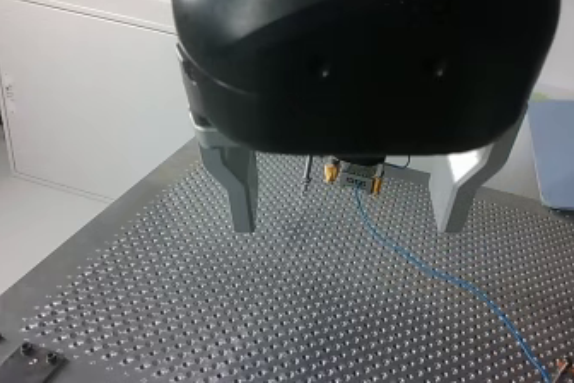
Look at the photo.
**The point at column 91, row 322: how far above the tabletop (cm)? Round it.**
0

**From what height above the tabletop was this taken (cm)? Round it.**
46

